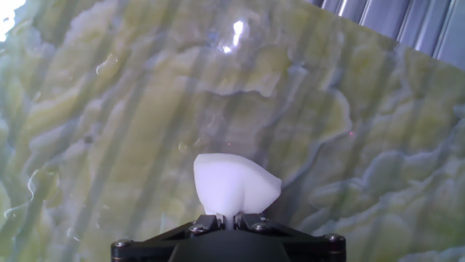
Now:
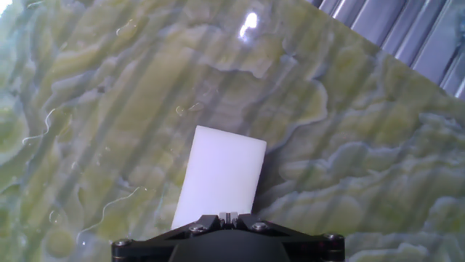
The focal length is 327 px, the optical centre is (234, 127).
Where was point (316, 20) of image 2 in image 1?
[320, 21]
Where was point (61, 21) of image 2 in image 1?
[30, 68]
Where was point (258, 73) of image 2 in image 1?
[266, 92]
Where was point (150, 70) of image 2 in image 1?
[142, 108]
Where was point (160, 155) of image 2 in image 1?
[168, 204]
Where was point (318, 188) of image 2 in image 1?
[356, 211]
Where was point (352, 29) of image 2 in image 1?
[363, 25]
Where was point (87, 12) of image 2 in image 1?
[58, 53]
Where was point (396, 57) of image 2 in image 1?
[416, 49]
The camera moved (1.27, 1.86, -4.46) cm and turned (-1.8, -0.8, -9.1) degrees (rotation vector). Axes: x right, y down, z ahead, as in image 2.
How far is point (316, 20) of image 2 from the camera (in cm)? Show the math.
Same point in image 1: (320, 21)
Lens distortion: small
Corrected for the turn = (320, 21) rotated by (1.8, 0.8, 9.1) degrees = (343, 25)
Parallax in x = 343 − 316 = 27 px
Pixels from centre = 343 − 234 = 109 px
Depth = (focal length × move right − pixels from centre × move ahead) ÷ parallax = (327 × 1.27 − 109 × (-4.46)) ÷ 27 = (415.29 − (-486.14)) ÷ 27 = 901.43 ÷ 27 = 33.4 cm
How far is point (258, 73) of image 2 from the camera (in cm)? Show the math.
Same point in image 1: (266, 92)
Lens distortion: small
Corrected for the turn = (266, 92) rotated by (1.8, 0.8, 9.1) degrees = (277, 87)
Parallax in x = 277 − 258 = 19 px
Pixels from centre = 277 − 234 = 43 px
Depth = (focal length × move right − pixels from centre × move ahead) ÷ parallax = (327 × 1.27 − 43 × (-4.46)) ÷ 19 = (415.29 − (-191.78)) ÷ 19 = 607.07 ÷ 19 = 32.0 cm
